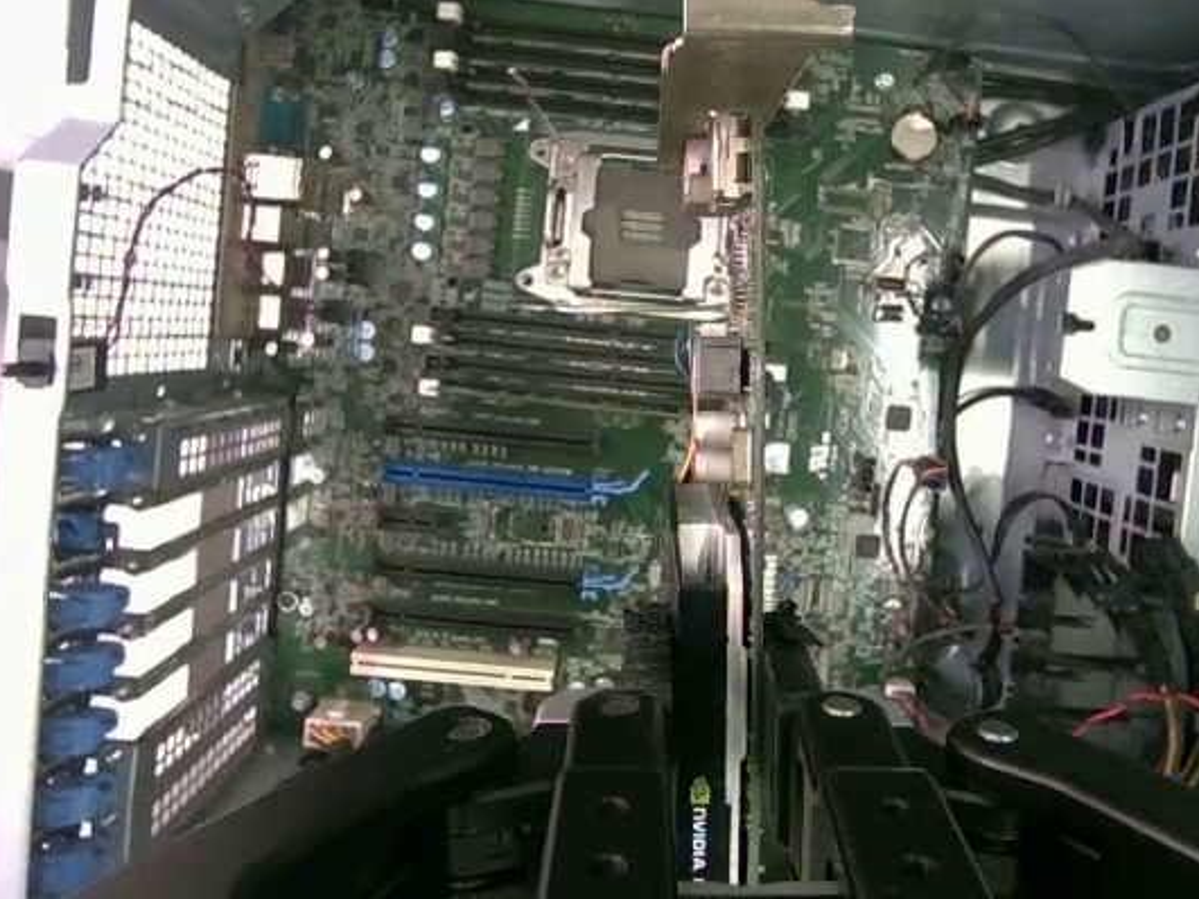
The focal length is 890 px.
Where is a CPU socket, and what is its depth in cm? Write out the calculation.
Location: (622, 249)
Edge pixels: (621, 309), (631, 138)
Size in the image = √((631 - 621)² + (309 - 138)²) = 171 px
Real size ≈ 7.4 cm
Distance from the camera = focal length × real size / size in the image = 890 × 7.4 / 171 = 38.5 cm
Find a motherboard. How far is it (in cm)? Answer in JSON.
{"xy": [502, 272], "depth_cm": 38.4}
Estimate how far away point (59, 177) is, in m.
0.231
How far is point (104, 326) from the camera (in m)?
0.260
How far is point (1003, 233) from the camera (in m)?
0.366
